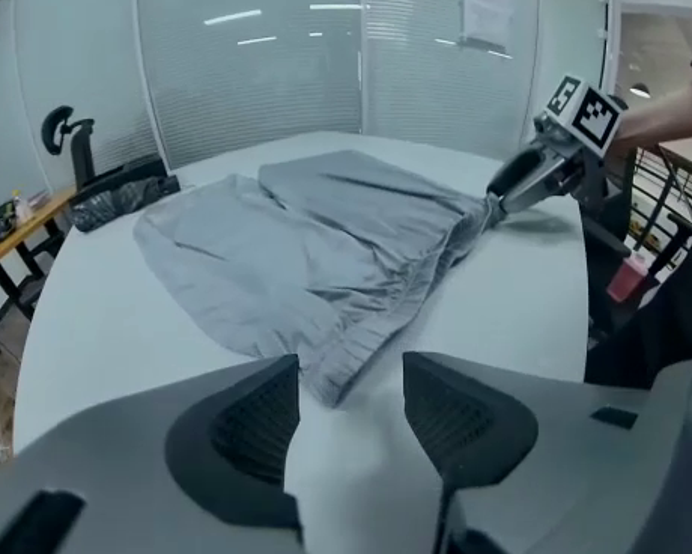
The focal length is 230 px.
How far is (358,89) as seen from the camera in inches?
34.47

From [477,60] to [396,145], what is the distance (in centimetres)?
92.9

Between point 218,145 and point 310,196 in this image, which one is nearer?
point 310,196

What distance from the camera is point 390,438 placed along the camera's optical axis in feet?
0.39

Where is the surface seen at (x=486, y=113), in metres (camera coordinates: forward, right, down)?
(1.005, 0.842, -0.942)

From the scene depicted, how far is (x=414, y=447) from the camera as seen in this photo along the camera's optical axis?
113 millimetres

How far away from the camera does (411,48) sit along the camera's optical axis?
75.1 centimetres

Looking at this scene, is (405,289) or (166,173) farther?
(166,173)

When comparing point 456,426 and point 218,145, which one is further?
point 218,145

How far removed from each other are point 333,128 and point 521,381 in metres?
1.23

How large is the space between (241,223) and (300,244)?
0.11 meters

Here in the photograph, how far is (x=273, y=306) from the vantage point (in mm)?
189

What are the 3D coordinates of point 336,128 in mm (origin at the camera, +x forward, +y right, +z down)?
(998, -51, -745)

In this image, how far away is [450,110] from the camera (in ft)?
3.23

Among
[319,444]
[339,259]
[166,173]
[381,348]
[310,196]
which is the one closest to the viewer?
[319,444]

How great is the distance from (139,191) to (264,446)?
1.830 feet

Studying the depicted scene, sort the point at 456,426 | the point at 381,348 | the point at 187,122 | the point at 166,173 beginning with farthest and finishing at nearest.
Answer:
the point at 187,122 → the point at 166,173 → the point at 381,348 → the point at 456,426

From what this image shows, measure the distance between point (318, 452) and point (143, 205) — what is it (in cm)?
56.3

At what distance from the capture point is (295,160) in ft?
1.78

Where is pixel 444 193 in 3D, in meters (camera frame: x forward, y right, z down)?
(0.345, 0.166, -0.137)

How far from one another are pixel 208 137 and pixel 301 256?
1.17 metres

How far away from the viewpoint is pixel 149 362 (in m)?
0.15

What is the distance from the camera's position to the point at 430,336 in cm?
16.6
